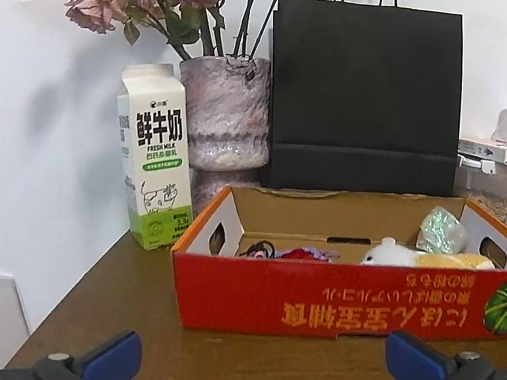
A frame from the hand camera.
Question: Find the true width of the milk carton. Answer in meters. A rough figure will do.
Answer: 0.08

Question: what depth is the milk carton at
Answer in meters. A rough figure will do.
Answer: 0.45

Question: Give an estimate of the distance between the black paper bag at x=364, y=103 and the shiny green wad at x=441, y=231. Answer in meters. A rough figure will do.
Answer: 0.19

Question: At what distance from the camera does the red cardboard box appear (meters)? A rough figure will do.
Answer: 0.29

Question: Not the pixel distance, the real one: how far is the milk carton at x=156, y=164 from the red cardboard box at x=362, y=303 (meters)? A rough figure will do.
Answer: 0.30

